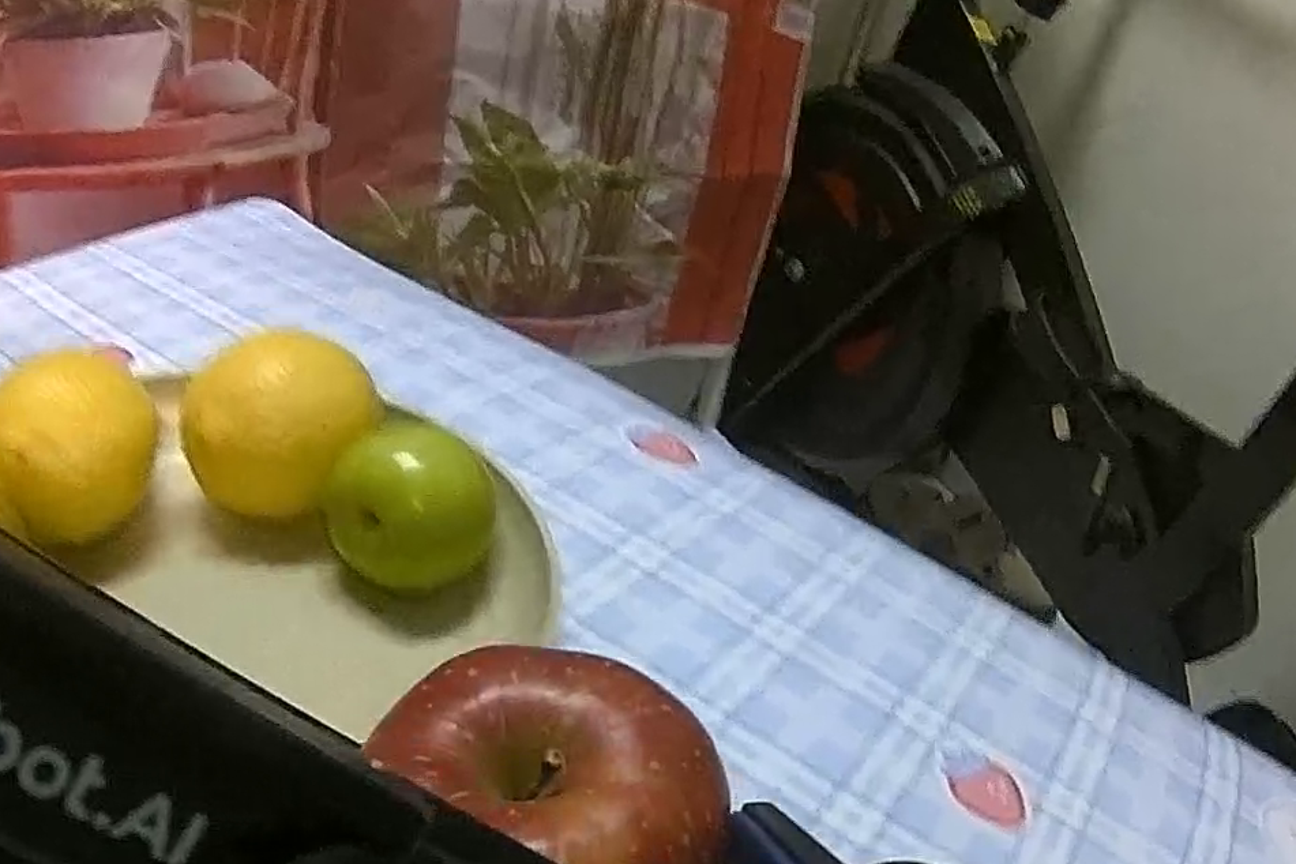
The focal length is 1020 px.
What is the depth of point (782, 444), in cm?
123.8
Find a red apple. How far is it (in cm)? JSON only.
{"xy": [568, 781], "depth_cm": 13.1}
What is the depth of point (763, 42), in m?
0.907
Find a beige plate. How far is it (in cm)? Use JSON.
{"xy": [316, 631], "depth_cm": 26.1}
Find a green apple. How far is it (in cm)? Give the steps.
Position in the image: (412, 508)
Opposite edges: (327, 480), (494, 535)
Size in pixels = sqrt((494 - 327)^2 + (535 - 480)^2) = 176 px
Real size ≈ 4.6 cm
Depth = focal length * real size / size in pixels = 1020 * 4.6 / 176 = 26.7 cm
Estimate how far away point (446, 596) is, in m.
0.280
